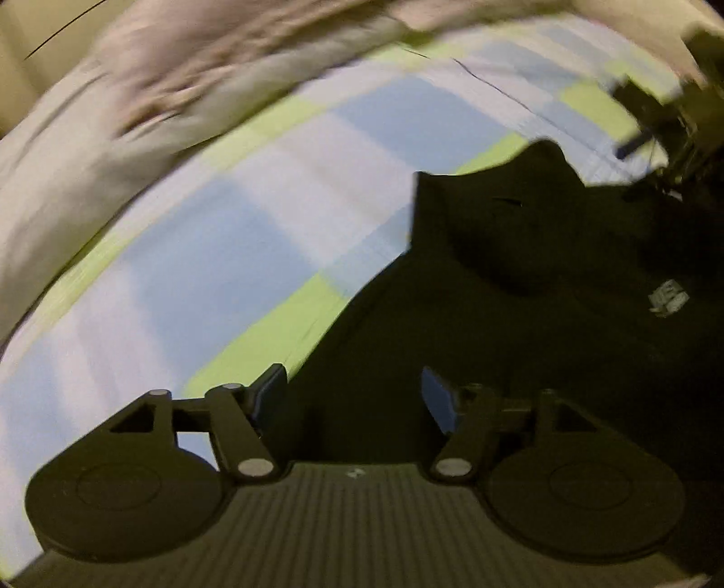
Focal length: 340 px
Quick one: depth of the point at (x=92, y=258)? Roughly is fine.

28cm

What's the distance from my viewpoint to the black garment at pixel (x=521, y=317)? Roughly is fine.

22cm

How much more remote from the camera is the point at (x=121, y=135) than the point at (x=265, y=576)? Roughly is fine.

23cm

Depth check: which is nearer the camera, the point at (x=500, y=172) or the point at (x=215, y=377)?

the point at (x=215, y=377)

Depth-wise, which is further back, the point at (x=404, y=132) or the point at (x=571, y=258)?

the point at (x=404, y=132)

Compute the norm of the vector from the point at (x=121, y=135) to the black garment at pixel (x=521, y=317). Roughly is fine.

42cm

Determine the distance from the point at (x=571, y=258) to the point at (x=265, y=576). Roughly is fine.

28cm

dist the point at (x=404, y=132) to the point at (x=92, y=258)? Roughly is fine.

37cm

